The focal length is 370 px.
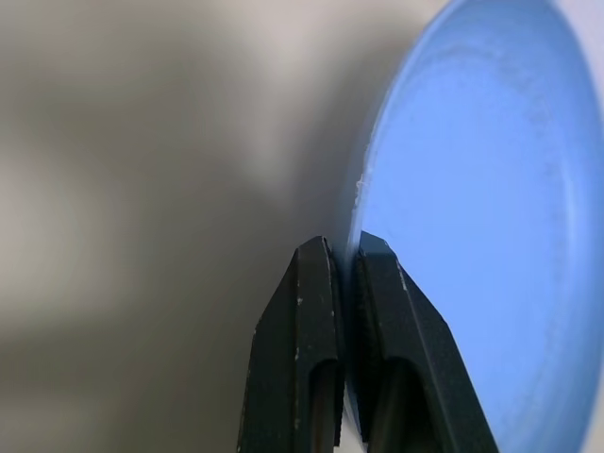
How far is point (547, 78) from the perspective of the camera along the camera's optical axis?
16.4 cm

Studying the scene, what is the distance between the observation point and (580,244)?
7.80 inches

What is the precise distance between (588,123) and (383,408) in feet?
0.643

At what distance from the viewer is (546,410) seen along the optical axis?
0.569ft

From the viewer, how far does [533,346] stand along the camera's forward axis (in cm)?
17.6

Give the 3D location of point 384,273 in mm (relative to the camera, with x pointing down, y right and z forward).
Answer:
(9, 17, 73)

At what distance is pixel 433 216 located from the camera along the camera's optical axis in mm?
134

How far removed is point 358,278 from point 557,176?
0.169 meters

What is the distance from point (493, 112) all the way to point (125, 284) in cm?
15.2

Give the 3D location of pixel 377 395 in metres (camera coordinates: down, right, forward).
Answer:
(0.029, 0.014, 0.063)

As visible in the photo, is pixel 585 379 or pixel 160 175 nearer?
pixel 160 175

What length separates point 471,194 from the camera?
151 mm

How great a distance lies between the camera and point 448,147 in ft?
0.456

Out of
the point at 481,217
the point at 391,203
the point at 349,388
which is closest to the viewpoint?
the point at 349,388

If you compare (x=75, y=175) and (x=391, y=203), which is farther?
(x=391, y=203)

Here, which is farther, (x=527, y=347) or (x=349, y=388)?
(x=527, y=347)

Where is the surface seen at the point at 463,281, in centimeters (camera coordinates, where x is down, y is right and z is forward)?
(2.2, 6.6, 14.7)

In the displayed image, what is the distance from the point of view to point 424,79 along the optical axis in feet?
0.412

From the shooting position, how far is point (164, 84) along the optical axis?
0.101 m

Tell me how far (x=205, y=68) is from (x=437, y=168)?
86 mm

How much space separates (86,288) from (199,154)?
0.044m

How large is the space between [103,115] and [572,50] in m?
0.193

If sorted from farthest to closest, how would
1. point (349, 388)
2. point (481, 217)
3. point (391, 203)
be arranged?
point (481, 217)
point (391, 203)
point (349, 388)
